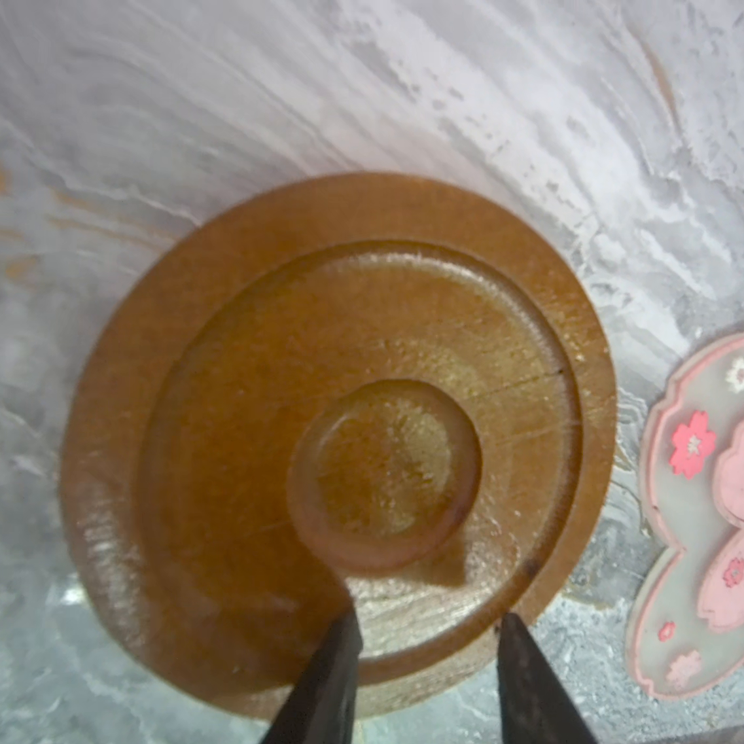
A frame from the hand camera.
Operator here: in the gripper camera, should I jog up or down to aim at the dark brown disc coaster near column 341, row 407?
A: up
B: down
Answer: A
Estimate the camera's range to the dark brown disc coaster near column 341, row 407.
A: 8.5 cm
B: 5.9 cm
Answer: A
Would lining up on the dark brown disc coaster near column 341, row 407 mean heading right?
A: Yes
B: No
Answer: B
